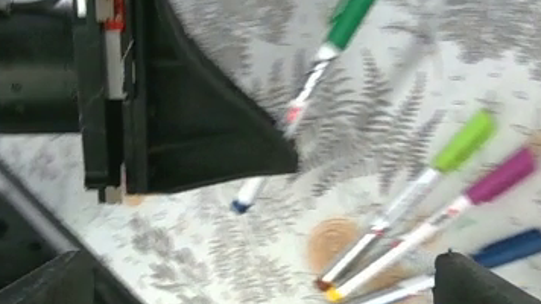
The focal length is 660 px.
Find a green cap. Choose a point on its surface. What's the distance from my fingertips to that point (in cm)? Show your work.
Where the fingertips would meet: at (261, 265), depth ≈ 14.9 cm
Green cap: at (476, 131), depth ≈ 36.8 cm
Ahead = object depth − fingertip depth = 36.8 − 14.9 = 21.9 cm
Right of the fingertips ≈ 11.9 cm
Down from the fingertips ≈ -4.9 cm
Distance = √(ahead² + right² + down²) = √(21.9² + 11.9² + (-4.9)²) = 25.4 cm
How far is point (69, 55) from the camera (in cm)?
26.8
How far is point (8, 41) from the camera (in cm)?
26.2
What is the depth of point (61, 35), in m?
0.267
